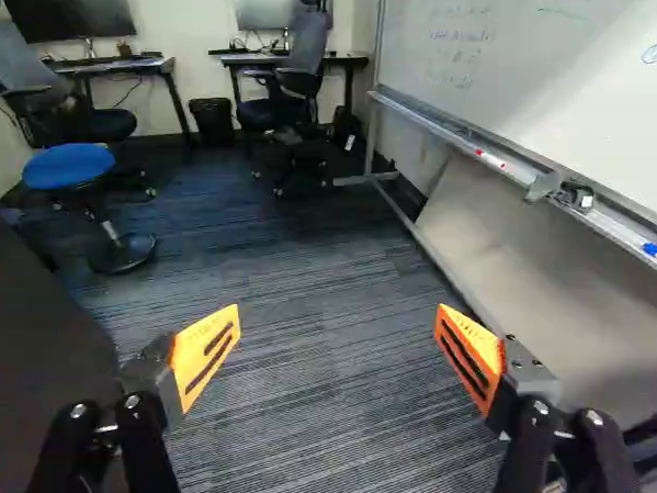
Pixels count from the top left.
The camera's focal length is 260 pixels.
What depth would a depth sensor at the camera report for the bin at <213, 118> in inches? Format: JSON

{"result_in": 101.0}

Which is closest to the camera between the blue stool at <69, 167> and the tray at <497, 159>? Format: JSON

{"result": "tray"}

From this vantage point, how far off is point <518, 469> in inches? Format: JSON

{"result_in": 3.2}

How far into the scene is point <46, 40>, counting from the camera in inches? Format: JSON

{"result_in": 77.9}

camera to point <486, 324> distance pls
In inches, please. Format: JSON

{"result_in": 43.3}

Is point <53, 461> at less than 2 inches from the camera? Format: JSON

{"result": false}

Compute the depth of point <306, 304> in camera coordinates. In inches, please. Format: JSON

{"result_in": 48.5}

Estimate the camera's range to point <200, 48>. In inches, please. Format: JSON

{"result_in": 94.3}

